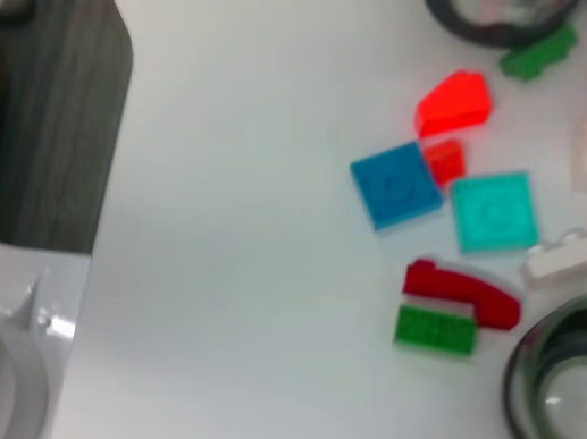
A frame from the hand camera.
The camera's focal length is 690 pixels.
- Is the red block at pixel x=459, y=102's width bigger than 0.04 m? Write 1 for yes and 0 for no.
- 0
